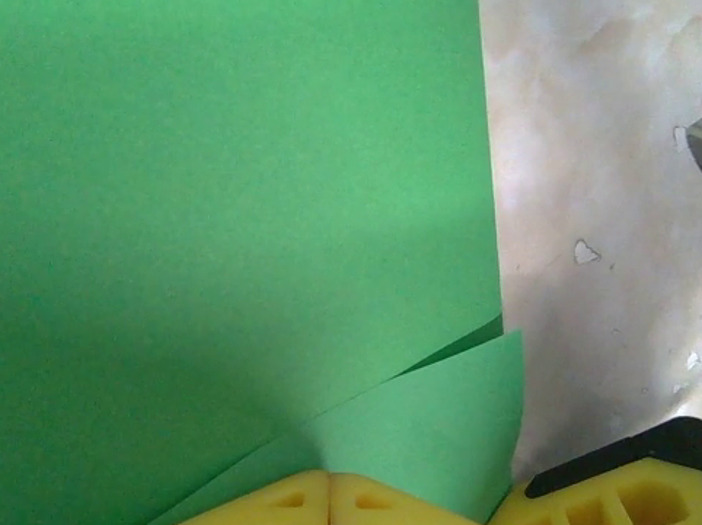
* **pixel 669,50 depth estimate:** 14.7 centimetres.
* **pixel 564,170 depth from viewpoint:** 12.5 centimetres.
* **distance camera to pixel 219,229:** 7.6 centimetres.
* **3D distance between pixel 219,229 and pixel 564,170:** 8.1 centimetres.
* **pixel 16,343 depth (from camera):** 6.2 centimetres.
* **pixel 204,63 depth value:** 7.2 centimetres.
